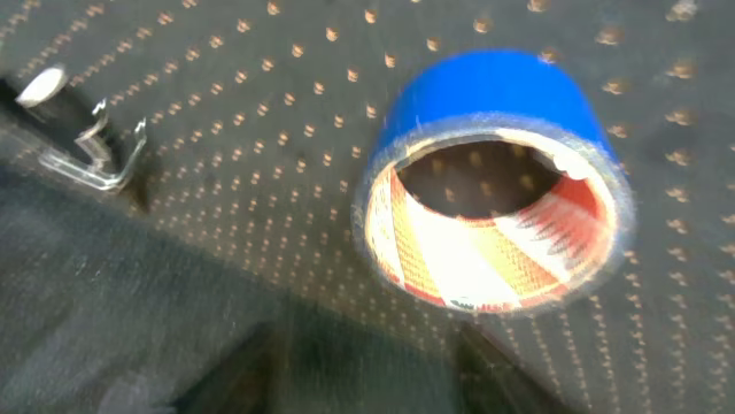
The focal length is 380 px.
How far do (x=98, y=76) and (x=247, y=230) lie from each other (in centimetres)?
12.9

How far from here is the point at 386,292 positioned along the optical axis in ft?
0.889

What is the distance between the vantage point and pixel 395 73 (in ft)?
0.513

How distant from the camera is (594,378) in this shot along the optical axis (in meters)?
0.075

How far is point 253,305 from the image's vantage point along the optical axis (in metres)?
0.304

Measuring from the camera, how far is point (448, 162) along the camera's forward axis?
17.2 cm

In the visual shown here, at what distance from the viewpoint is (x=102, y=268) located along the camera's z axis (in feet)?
0.958

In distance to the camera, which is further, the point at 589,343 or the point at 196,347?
the point at 196,347

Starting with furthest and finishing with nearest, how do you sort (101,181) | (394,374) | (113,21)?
(394,374)
(101,181)
(113,21)

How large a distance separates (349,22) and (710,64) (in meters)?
0.122

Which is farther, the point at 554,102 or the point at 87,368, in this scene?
the point at 87,368

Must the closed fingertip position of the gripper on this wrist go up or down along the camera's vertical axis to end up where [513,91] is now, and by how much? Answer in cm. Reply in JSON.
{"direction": "up", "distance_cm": 6.8}

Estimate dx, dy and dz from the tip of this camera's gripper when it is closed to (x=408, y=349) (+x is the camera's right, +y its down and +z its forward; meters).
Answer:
(0.036, 0.085, 0.215)

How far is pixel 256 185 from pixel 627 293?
218 millimetres

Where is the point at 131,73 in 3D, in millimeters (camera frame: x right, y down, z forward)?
(-126, -74, 202)

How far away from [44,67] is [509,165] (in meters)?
0.267

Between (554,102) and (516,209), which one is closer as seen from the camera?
(554,102)

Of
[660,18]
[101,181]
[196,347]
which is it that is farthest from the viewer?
[196,347]

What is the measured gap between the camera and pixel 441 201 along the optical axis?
19.0 centimetres

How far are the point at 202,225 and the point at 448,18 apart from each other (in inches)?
9.24

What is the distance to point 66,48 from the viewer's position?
8.06 inches

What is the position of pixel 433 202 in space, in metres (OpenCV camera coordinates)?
(0.035, -0.004, 0.192)

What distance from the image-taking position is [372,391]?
0.948 feet

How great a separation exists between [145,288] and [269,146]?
17.3 cm

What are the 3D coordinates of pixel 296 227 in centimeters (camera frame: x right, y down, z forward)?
(-4.6, 1.1, 25.3)

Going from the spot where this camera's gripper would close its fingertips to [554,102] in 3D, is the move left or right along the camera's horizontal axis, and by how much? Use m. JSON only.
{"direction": "right", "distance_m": 0.058}

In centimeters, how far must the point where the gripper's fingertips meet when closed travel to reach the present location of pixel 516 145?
10.1
